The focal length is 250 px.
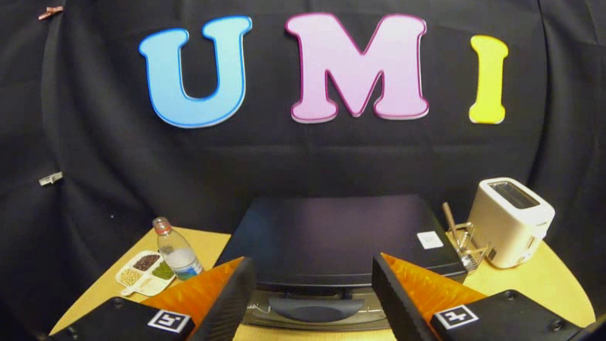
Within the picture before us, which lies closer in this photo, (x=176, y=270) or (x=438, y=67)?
(x=176, y=270)

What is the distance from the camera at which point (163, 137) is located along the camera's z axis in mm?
655

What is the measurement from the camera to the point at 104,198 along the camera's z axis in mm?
707

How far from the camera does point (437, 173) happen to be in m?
0.69

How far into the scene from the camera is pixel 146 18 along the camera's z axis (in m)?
0.50

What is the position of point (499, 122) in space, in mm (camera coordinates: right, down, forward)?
(630, -163, 622)

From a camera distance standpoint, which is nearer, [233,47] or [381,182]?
[233,47]

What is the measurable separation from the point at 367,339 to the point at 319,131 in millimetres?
552

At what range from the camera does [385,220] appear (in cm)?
38.2

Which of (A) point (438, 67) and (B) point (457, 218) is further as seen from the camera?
(B) point (457, 218)

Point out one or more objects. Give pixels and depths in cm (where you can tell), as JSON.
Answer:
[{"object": "stick", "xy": [448, 214], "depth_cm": 50.3}, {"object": "small white divided dish", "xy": [144, 272], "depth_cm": 49.5}, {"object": "white pop-up toaster", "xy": [510, 222], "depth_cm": 38.5}, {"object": "curved door handle", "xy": [315, 308]}, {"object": "dark toaster oven", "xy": [340, 239], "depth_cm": 35.1}, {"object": "clear water bottle", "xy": [176, 251]}]

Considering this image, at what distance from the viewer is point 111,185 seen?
2.304 feet

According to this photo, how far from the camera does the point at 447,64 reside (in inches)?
22.14

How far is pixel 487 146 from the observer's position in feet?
2.15

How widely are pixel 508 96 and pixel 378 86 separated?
47.5 cm

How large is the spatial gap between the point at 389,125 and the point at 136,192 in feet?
2.73

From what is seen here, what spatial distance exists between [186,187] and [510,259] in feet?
2.88

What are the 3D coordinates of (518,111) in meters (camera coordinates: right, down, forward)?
(0.727, -0.211, 0.606)
